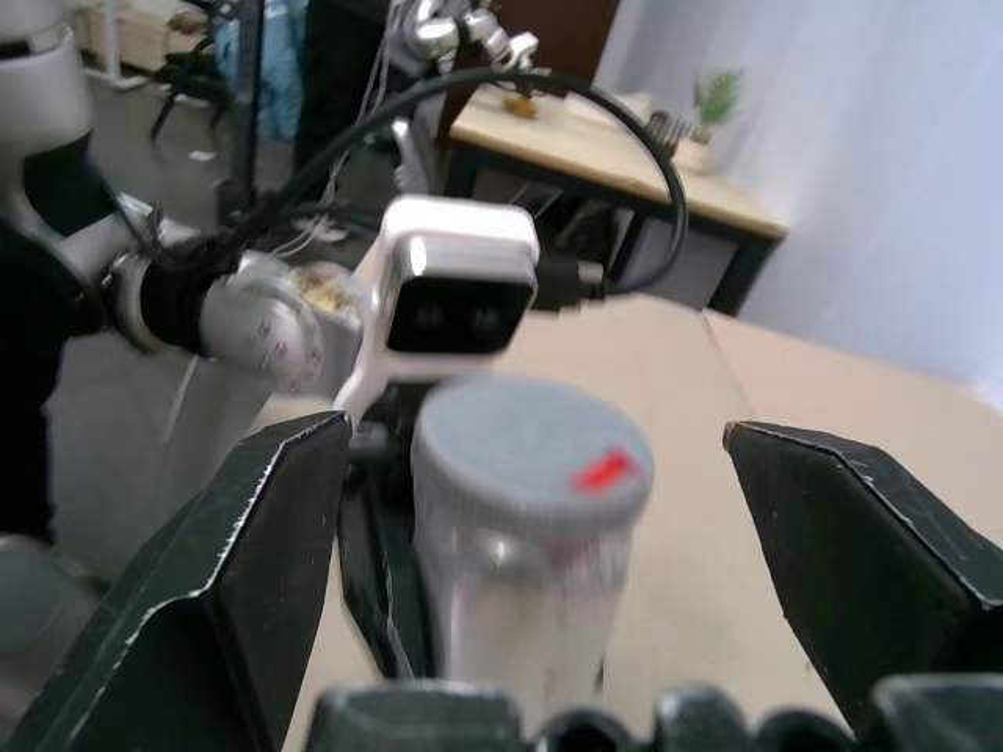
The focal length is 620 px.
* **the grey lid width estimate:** 4.6 cm
